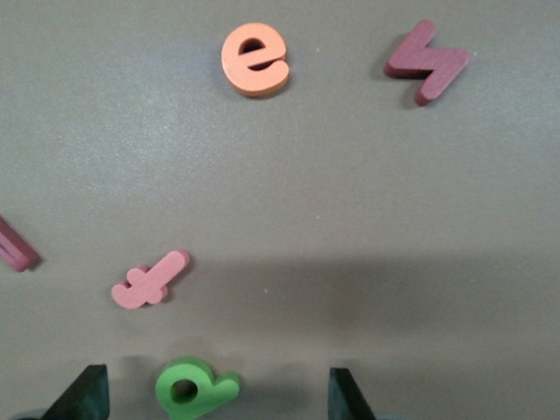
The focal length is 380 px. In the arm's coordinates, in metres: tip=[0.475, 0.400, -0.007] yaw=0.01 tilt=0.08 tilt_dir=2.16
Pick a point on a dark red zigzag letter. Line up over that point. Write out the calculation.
Dark red zigzag letter: pixel (427, 65)
Where the gripper would land: (221, 377)
Gap right in the picture ~ 0.081 m
Gap up in the picture ~ 0.125 m
Picture right, in the arm's axes = (cos(yaw), sin(yaw)) = (cos(0.01), sin(0.01)) = (1.000, 0.010)
Picture up, in the arm's axes = (-sin(yaw), cos(yaw)) = (-0.010, 1.000)
Move = gap right * picture right + gap up * picture up = 0.081 * (1.000, 0.010) + 0.125 * (-0.010, 1.000) = (0.080, 0.126) m
New position = tip + move = (0.475, 0.400) + (0.080, 0.126) = (0.555, 0.526) m
Length of the move = sqrt(0.080**2 + 0.126**2) = 0.149 m
Lined up before the move (within 0.02 m)? 0.149 >= 0.02, so no
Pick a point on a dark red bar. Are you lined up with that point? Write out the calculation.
Dark red bar: pixel (3, 240)
Where the gripper would land: (221, 377)
Gap right in the picture ~ -0.088 m
Gap up in the picture ~ 0.060 m
Picture right, in the arm's axes = (cos(yaw), sin(yaw)) = (cos(0.01), sin(0.01)) = (1.000, 0.010)
Picture up, in the arm's axes = (-sin(yaw), cos(yaw)) = (-0.010, 1.000)
Move = gap right * picture right + gap up * picture up = -0.088 * (1.000, 0.010) + 0.060 * (-0.010, 1.000) = (-0.089, 0.059) m
New position = tip + move = (0.475, 0.400) + (-0.089, 0.059) = (0.386, 0.459) m
Length of the move = sqrt((-0.089)**2 + 0.059**2) = 0.107 m
Lined up (within 0.02 m)? 0.107 >= 0.02, so no
